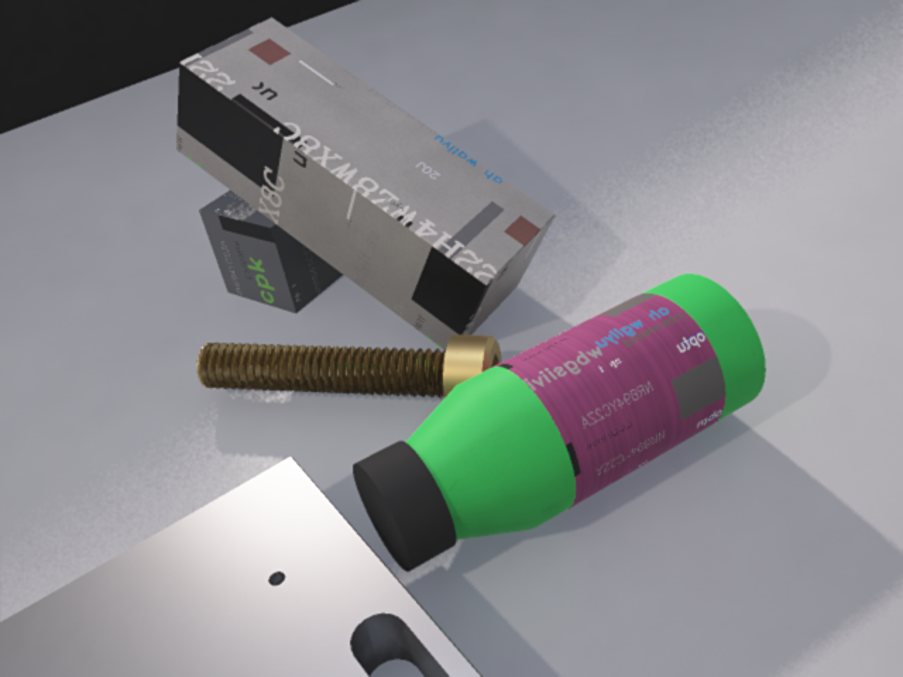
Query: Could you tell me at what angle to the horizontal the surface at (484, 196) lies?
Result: ~28 deg
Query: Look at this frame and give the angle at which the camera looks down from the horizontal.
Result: ~37 deg
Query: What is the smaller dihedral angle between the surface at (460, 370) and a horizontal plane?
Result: ~44 deg
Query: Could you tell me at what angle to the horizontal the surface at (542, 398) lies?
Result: ~22 deg
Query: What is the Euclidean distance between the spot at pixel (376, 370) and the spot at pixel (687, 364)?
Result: ~10 cm
